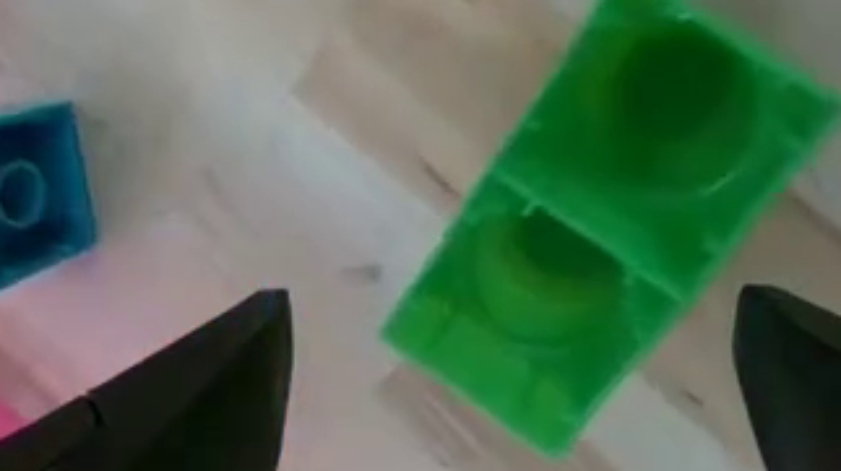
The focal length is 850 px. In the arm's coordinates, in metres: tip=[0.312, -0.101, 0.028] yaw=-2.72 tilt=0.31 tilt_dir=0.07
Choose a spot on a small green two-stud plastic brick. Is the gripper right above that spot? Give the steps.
Small green two-stud plastic brick: at (613, 206)
Going straight down, the gripper lands at: (536, 290)
Error right in the picture ≈ 0.011 m
Error up in the picture ≈ 0.014 m
Picture right, in the arm's axes = (cos(yaw), sin(yaw)) = (cos(-2.72), sin(-2.72)) = (-0.912, -0.409)
Picture up, in the arm's axes = (-sin(yaw), cos(yaw)) = (0.409, -0.912)
Move = error right · picture right + error up · picture up = 0.011 · (-0.912, -0.409) + 0.014 · (0.409, -0.912) = (-0.004, -0.017) m
Target = tip + move = (0.312, -0.101) + (-0.004, -0.017) = (0.308, -0.118) m
Distance to move = √((-0.004)² + (-0.017)²) = 0.017 m
Lined up (within 0.02 m)? 0.017 < 0.02, so yes
